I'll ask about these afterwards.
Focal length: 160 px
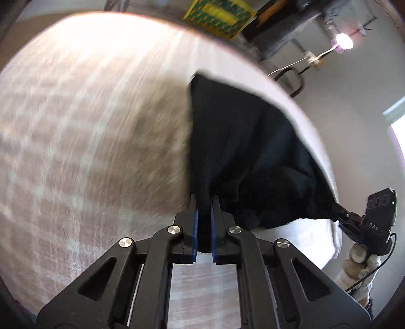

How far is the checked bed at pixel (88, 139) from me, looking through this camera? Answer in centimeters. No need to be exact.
14 centimeters
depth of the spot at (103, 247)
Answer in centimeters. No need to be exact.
11 centimeters
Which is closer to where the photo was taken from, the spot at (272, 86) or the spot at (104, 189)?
the spot at (104, 189)
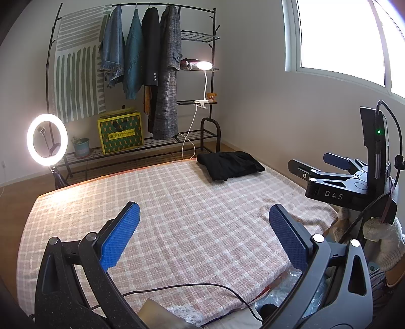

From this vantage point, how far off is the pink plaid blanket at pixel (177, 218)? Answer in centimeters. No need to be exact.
45 centimeters
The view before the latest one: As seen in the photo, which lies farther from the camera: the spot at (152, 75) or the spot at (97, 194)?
the spot at (152, 75)
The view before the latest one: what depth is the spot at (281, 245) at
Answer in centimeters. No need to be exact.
6 centimeters
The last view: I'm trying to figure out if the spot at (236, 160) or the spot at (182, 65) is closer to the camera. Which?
the spot at (236, 160)
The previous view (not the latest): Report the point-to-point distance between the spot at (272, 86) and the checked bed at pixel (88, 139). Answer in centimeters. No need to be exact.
59 centimeters
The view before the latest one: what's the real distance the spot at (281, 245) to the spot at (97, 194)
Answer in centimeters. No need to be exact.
15 centimeters
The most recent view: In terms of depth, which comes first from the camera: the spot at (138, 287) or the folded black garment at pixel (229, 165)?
the spot at (138, 287)
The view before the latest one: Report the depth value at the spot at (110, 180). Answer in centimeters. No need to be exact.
14 centimeters
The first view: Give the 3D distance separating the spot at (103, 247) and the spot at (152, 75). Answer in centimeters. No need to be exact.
25 centimeters
